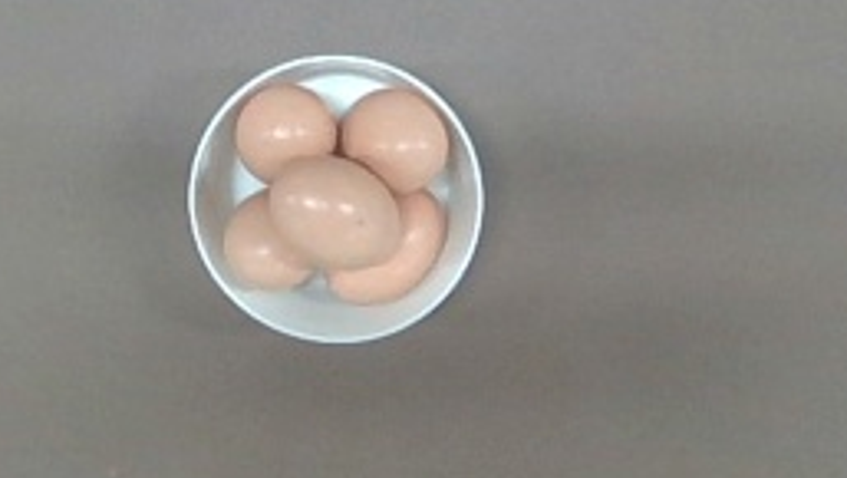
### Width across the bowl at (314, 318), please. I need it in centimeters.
12.0

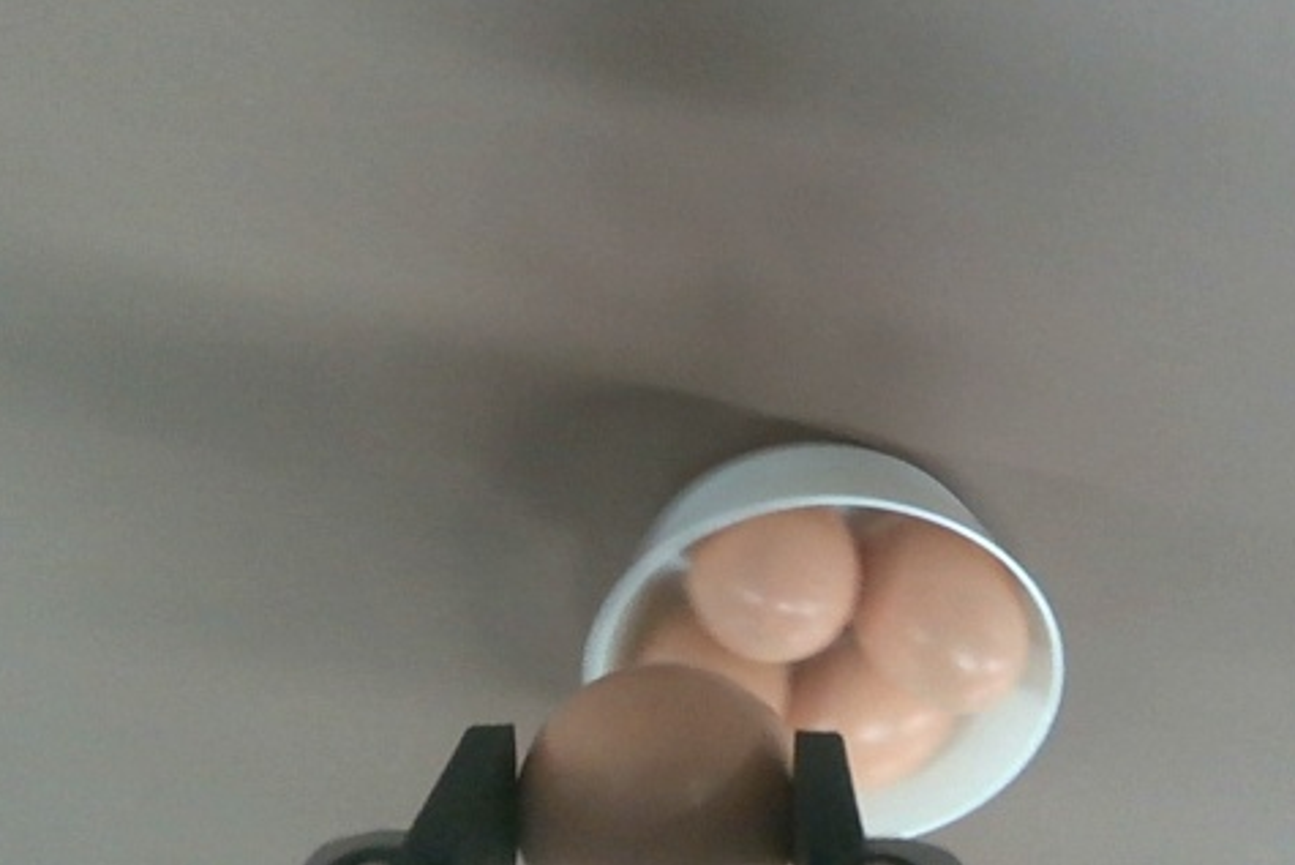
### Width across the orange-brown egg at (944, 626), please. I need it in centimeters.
4.3

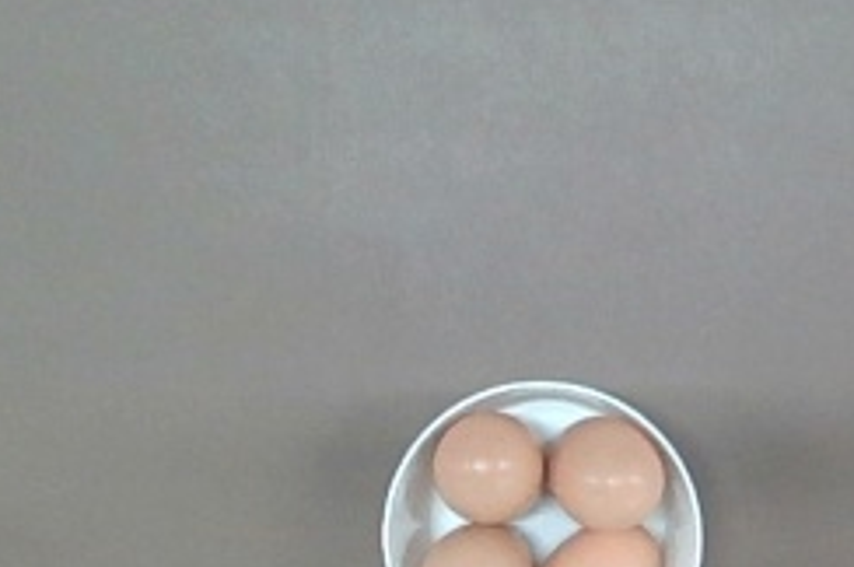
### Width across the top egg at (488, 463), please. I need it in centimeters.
4.1

